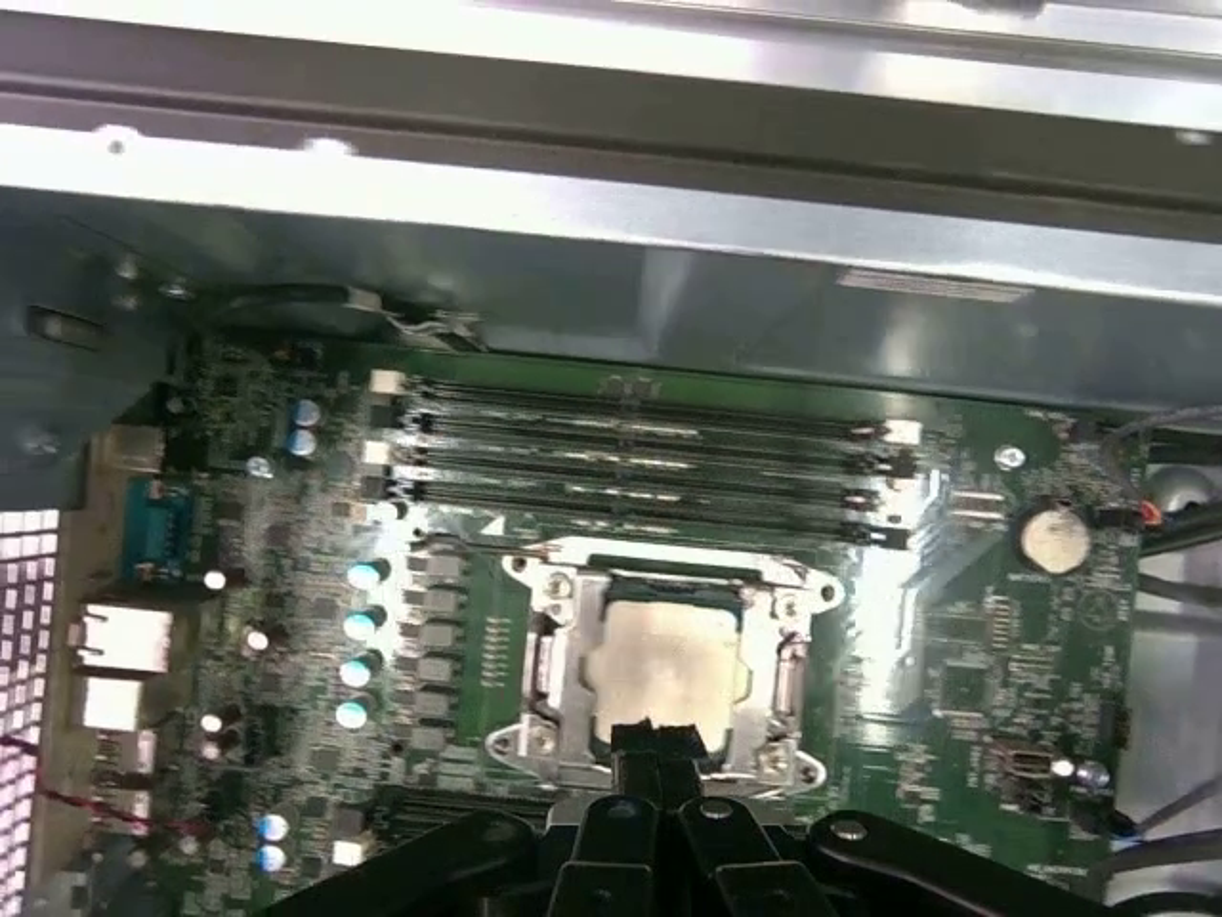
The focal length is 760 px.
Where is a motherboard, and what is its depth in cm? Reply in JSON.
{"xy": [417, 568], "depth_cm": 23.3}
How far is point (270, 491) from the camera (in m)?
0.234
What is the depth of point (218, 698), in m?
0.233
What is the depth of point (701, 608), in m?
0.226
